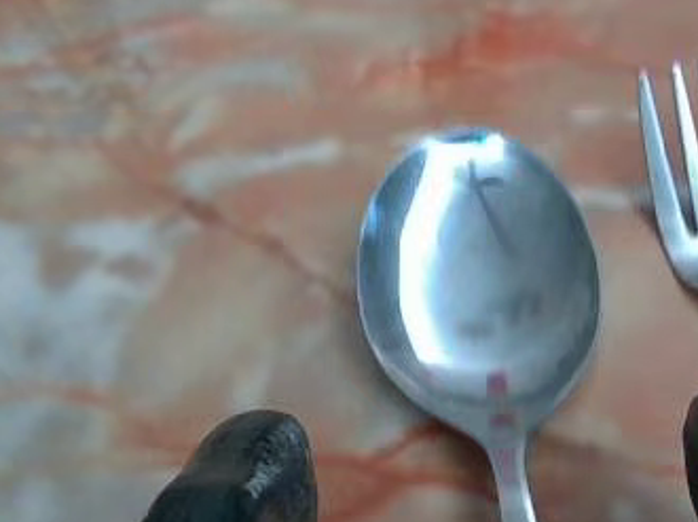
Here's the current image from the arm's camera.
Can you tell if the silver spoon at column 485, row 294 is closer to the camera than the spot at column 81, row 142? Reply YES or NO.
YES

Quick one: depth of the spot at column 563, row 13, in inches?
8.5 in

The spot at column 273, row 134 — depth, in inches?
8.0 in

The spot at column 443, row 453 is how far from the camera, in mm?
130 mm

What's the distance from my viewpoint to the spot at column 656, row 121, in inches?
6.6 in

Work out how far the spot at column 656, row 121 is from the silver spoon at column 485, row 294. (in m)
0.060 m

